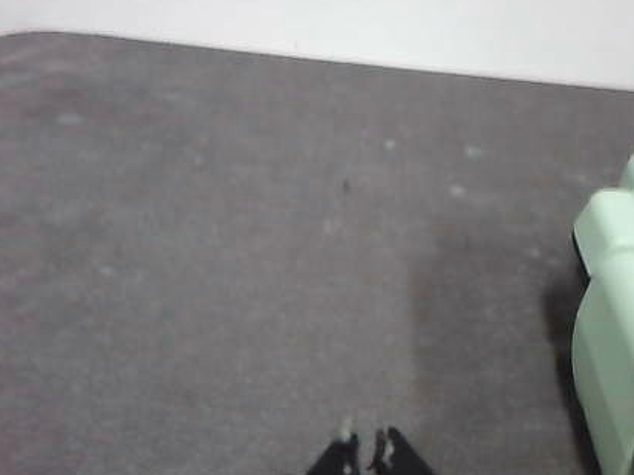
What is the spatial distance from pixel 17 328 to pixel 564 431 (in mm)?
243

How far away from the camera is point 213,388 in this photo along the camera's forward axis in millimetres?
293

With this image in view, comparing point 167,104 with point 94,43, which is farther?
point 94,43

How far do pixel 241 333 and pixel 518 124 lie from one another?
0.356m

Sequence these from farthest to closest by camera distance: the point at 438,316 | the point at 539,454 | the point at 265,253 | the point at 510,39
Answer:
the point at 510,39 > the point at 265,253 > the point at 438,316 > the point at 539,454

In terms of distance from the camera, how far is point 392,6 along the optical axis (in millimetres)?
663

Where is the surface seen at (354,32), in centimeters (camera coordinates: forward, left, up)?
(67.9, -3.7, 19.4)

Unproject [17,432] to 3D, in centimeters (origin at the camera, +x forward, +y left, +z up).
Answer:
(26.8, 11.2, -7.4)

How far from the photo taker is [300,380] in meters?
0.299

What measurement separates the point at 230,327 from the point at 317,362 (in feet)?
0.155

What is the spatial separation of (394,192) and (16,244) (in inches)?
8.86

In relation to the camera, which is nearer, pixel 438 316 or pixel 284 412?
pixel 284 412

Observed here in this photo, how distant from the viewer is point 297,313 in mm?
340

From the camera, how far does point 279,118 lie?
55.7 cm

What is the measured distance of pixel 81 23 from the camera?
699mm

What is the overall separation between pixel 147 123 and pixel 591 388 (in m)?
0.381

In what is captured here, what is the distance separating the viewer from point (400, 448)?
10.6 cm

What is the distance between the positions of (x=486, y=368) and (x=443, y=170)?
0.211 metres

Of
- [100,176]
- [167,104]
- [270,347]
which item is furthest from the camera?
[167,104]

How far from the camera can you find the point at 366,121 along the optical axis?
0.566 metres

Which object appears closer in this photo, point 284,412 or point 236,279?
point 284,412

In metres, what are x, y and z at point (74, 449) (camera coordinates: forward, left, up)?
(0.263, 0.090, -0.079)

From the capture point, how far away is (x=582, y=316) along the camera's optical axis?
0.904 feet
